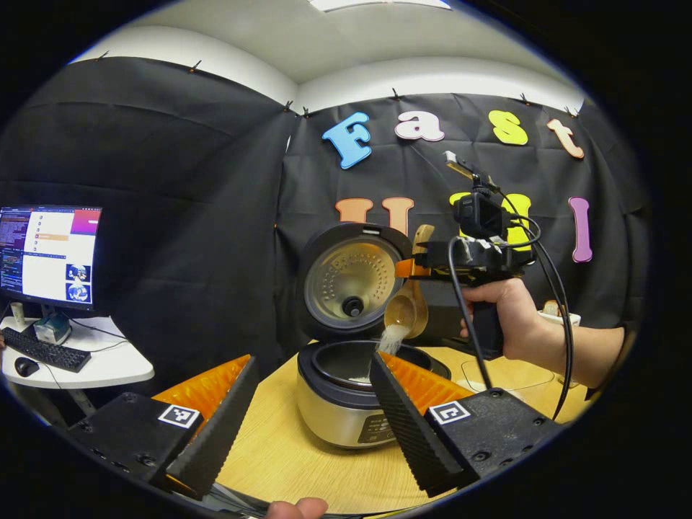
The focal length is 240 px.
What distance separates the rice cooker at pixel <338, 414> from the camera, in metres?

0.217 m

Of pixel <338, 270> and pixel <445, 297>, which sits deeper in the scene?

pixel <445, 297>

Could you estimate how far pixel <298, 336> is from the camera, in metres?

0.894 m

How far from pixel <445, 297> is the rice cooker at pixel <338, 414>, in metres?

0.656 m

What depth does the camera see pixel <167, 370> at, in metres?

0.583 m

Report the depth value at pixel <161, 388>. Give it in metres.

0.540 m

Estimate how far pixel <436, 213> lies from pixel <167, 370> in the physical scene. Give it in metres.

1.269 m

Estimate how far from the lens pixel <436, 213> is. Give it in metres.

0.822 m

